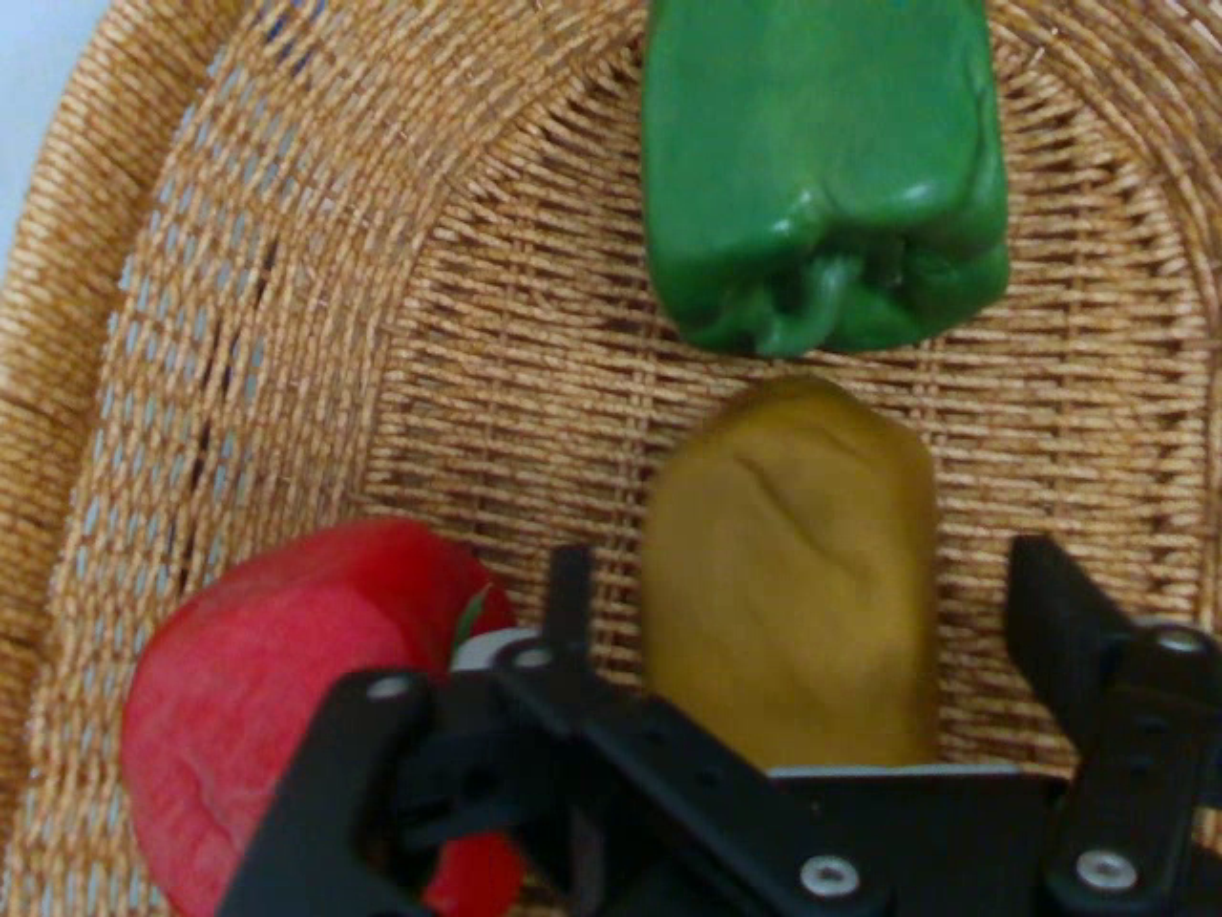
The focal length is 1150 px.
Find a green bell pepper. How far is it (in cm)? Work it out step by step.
Pixel: (821, 165)
Edges: (642, 179), (1005, 179)
Size in the image = 1005 - 642 = 363 px
Actual size ≈ 6.0 cm
Depth = focal length · actual size / size in the image = 1150 · 6.0 / 363 = 19.0 cm
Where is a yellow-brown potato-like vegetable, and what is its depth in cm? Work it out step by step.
Pixel: (793, 574)
Edges: (640, 572), (934, 572)
Size in the image = 934 - 640 = 294 px
Actual size ≈ 5.2 cm
Depth = focal length · actual size / size in the image = 1150 · 5.2 / 294 = 20.3 cm
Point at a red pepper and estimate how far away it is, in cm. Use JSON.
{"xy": [287, 707], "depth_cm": 18.6}
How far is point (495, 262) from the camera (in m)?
0.271
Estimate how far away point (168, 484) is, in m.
0.248
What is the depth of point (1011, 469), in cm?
23.0
